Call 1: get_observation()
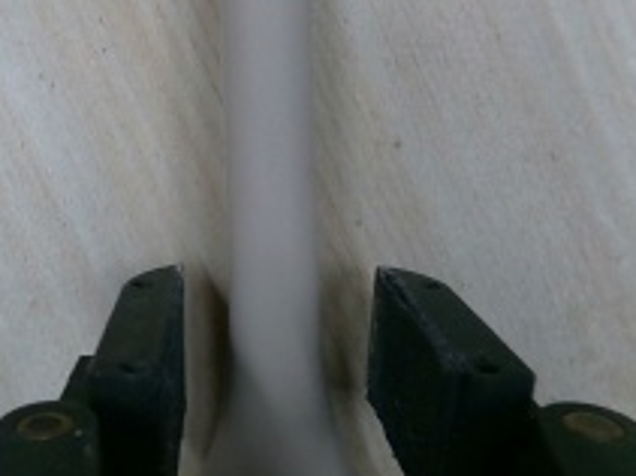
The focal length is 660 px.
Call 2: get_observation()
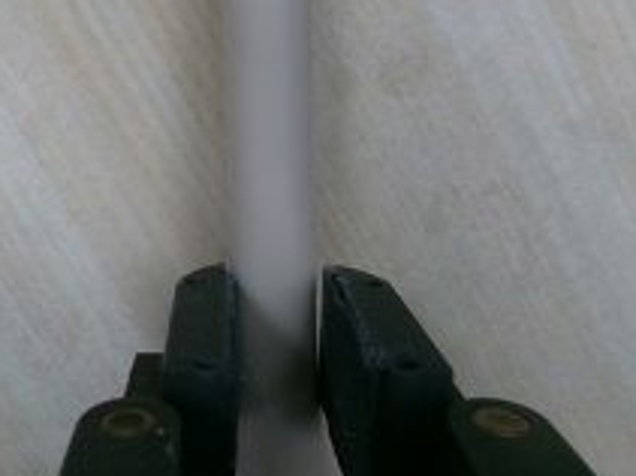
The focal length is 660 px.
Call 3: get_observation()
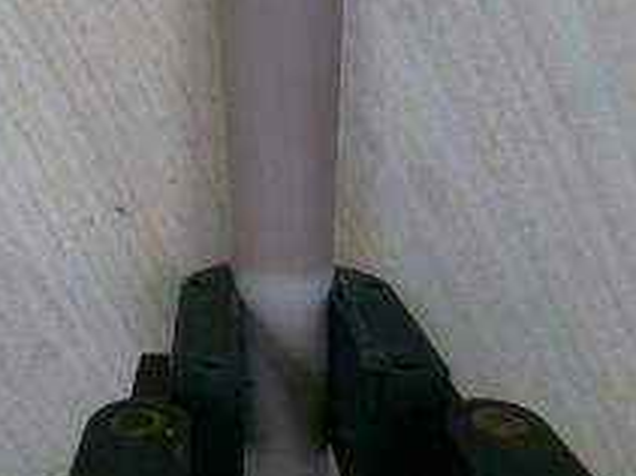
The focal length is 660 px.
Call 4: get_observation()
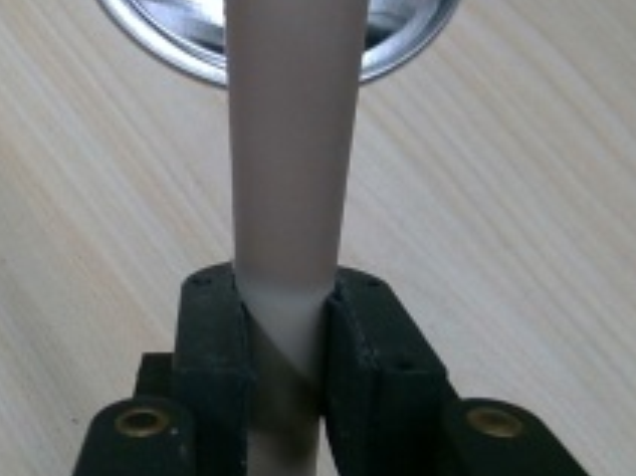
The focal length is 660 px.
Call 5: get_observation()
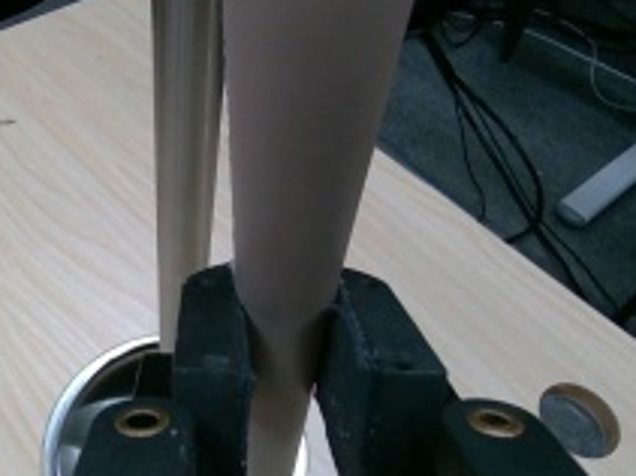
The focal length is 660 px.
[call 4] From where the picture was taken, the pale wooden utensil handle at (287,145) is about 7.3 cm away.
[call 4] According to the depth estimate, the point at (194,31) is 22.7 cm from the camera.
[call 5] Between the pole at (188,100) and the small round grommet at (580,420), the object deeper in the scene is the small round grommet.
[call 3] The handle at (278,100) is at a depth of 7.8 cm.
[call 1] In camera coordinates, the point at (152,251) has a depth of 10.9 cm.
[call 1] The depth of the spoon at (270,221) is 9.0 cm.
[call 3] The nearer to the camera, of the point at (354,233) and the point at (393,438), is the point at (393,438).
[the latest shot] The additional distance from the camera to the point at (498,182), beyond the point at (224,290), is 141.3 cm.
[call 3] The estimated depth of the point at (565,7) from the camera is 11.6 cm.
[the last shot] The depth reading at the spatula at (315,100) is 6.6 cm.
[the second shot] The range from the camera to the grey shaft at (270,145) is 9.0 cm.
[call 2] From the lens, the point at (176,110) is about 11.6 cm away.
